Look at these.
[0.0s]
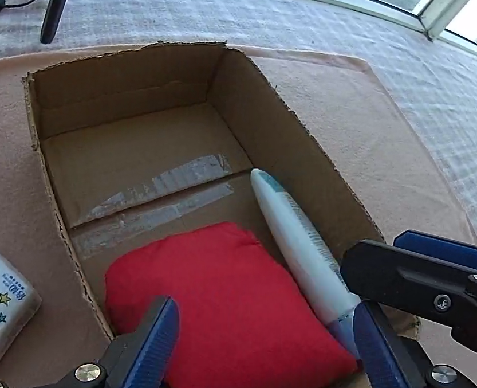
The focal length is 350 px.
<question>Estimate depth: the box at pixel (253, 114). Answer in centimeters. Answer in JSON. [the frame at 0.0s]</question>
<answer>{"estimate_cm": 28}</answer>
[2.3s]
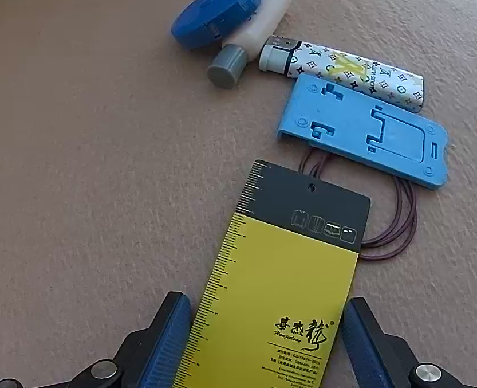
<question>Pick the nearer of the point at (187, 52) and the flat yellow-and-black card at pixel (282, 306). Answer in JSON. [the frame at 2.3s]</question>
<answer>{"estimate": "flat yellow-and-black card at pixel (282, 306)"}</answer>
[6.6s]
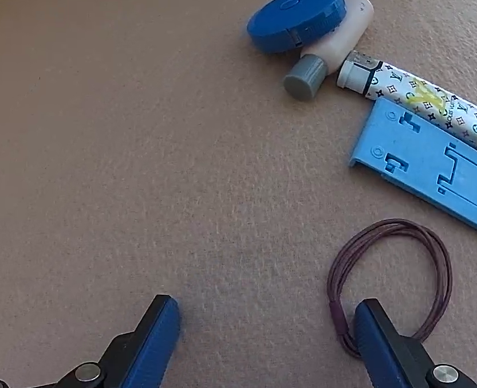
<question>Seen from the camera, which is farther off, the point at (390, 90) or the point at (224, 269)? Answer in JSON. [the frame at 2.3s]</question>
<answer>{"estimate": "point at (390, 90)"}</answer>
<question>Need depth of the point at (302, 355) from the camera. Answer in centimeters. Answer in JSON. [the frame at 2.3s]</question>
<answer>{"estimate_cm": 11}</answer>
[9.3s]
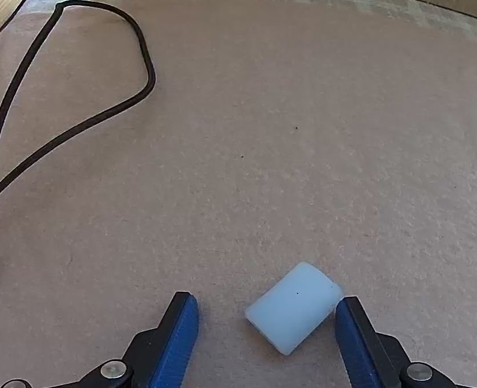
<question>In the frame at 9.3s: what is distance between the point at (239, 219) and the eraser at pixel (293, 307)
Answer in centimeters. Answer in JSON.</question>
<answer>{"estimate_cm": 4}</answer>
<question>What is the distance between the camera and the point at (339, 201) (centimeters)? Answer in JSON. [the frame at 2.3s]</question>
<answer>{"estimate_cm": 13}</answer>
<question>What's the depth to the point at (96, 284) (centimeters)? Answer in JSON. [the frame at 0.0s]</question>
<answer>{"estimate_cm": 20}</answer>
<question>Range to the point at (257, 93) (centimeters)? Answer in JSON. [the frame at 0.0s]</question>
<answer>{"estimate_cm": 27}</answer>
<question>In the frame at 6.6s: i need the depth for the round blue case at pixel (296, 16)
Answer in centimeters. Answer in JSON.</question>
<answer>{"estimate_cm": 14}</answer>
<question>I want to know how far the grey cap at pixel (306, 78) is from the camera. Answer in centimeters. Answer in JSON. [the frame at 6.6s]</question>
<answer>{"estimate_cm": 14}</answer>
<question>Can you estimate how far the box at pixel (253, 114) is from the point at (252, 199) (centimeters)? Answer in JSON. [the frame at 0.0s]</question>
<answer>{"estimate_cm": 7}</answer>
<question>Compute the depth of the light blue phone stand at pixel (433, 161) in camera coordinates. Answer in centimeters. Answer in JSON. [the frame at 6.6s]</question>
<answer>{"estimate_cm": 13}</answer>
